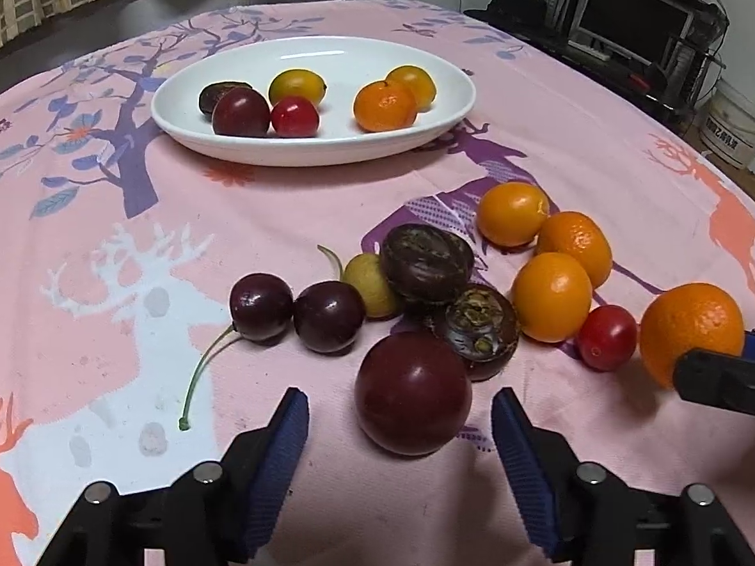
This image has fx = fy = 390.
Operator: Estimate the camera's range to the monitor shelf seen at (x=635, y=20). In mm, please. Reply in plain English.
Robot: The distance from the camera to the monitor shelf seen at (x=635, y=20) is 977 mm.
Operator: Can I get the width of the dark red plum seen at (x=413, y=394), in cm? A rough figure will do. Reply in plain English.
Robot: The width across the dark red plum seen at (x=413, y=394) works out to 4 cm.
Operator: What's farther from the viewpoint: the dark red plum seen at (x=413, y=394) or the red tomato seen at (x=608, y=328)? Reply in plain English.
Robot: Between the dark red plum seen at (x=413, y=394) and the red tomato seen at (x=608, y=328), the greater distance from the camera belongs to the red tomato.
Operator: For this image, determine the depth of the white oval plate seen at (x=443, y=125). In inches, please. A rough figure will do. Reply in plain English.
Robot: Measured from the camera, the white oval plate seen at (x=443, y=125) is 9 in away.
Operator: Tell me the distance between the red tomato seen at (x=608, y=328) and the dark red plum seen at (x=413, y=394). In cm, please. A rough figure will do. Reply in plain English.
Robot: The distance from the red tomato seen at (x=608, y=328) to the dark red plum seen at (x=413, y=394) is 10 cm.
